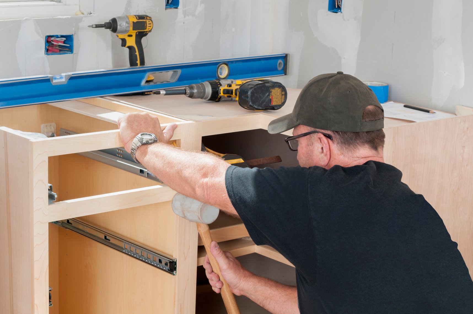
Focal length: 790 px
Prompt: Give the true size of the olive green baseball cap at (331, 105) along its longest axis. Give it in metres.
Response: Around 0.24 m

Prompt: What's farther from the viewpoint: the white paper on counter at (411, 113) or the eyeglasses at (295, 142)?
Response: The white paper on counter

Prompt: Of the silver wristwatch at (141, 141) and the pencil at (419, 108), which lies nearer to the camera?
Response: The silver wristwatch

